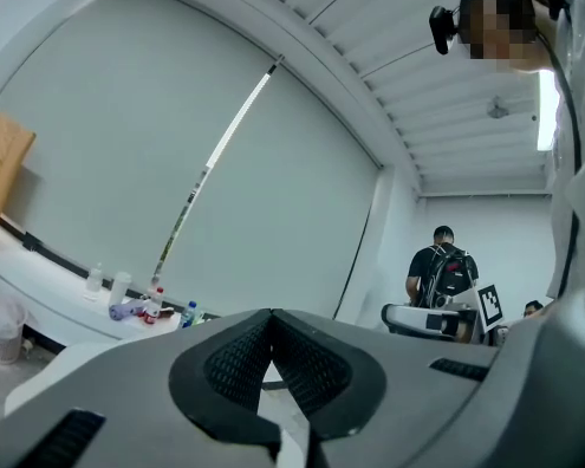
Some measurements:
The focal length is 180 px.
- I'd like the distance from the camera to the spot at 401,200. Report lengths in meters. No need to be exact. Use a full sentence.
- Measured from the camera, the spot at 401,200 is 2.4 metres away.
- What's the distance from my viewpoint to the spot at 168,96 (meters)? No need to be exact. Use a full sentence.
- The camera sees the spot at 168,96 at a depth of 0.8 metres.
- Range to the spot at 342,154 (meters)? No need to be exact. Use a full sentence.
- The spot at 342,154 is at a depth of 1.9 metres.
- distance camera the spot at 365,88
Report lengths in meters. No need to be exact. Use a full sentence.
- The distance between the lens and the spot at 365,88 is 1.6 metres.
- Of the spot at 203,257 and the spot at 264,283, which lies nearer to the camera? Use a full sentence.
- Between the spot at 203,257 and the spot at 264,283, the one that comes first in depth is the spot at 203,257.
